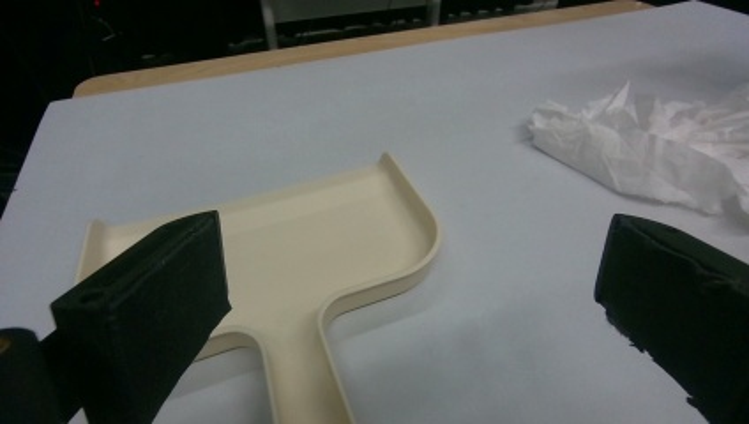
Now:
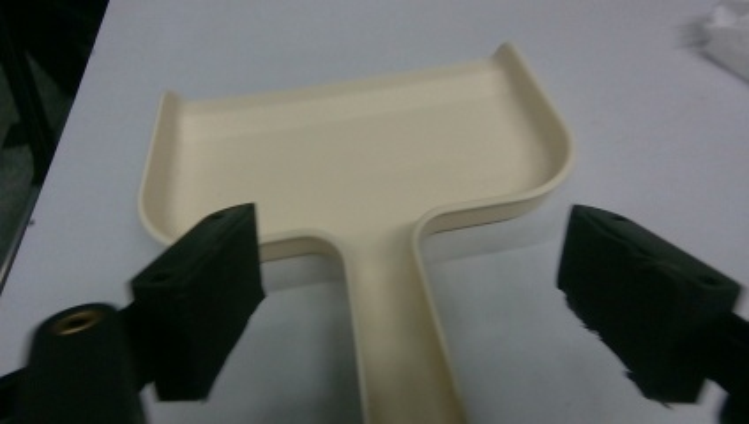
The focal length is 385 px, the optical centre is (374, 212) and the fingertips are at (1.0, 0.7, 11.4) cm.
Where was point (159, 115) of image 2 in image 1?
[86, 242]
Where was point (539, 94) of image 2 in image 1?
[412, 190]
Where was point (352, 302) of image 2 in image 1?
[270, 387]
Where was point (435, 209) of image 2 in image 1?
[336, 293]
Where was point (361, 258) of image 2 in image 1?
[276, 345]
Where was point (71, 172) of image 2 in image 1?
out of view
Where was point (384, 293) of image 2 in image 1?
[297, 374]
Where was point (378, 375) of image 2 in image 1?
out of view
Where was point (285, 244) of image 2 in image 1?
[212, 342]
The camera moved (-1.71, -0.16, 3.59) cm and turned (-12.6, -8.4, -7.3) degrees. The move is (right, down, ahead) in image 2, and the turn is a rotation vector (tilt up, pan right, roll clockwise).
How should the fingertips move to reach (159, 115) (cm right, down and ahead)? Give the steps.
Match in image 1: (86, 242)
Lens distortion: small, but there's too little parallax to triangulate reliably
Estimated depth ~ 17.7 cm
Right of the camera = (x - centre x) * depth / focal length = (159 - 374) * 17.7 / 385 = -9.9 cm
Down from the camera = (y - centre y) * depth / focal length = (115 - 212) * 17.7 / 385 = -4.5 cm
Offset = (right, down, depth) - fingertips = (-9.9, -4.5, 17.7) - (1.0, 0.7, 11.4) = (-10.9, -5.2, 6.3) cm
Between the fingers? no
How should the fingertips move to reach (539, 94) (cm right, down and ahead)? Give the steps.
Match in image 1: (412, 190)
Lens distortion: small
With the camera's turn undone = (412, 190) rotated by (12.6, 8.4, 7.3) degrees = (481, 110)
Shift in x = 481 - 539 = -58 px
Pixels from centre = 481 - 374 = 107 px
Depth = (focal length * move right - pixels from centre * move ahead) / shift = (385 * (-1.71) - 107 * 3.59) / (-58) = (-658.35 - 384.13) / (-58) = -1042.48 / (-58) = 18.0 cm
Right of the camera = (x - centre x) * depth / focal length = (539 - 374) * 18.0 / 385 = 7.7 cm
Down from the camera = (y - centre y) * depth / focal length = (94 - 212) * 18.0 / 385 = -5.5 cm
Offset = (right, down, depth) - fingertips = (7.7, -5.5, 18.0) - (1.0, 0.7, 11.4) = (6.7, -6.2, 6.6) cm
Between the fingers? no
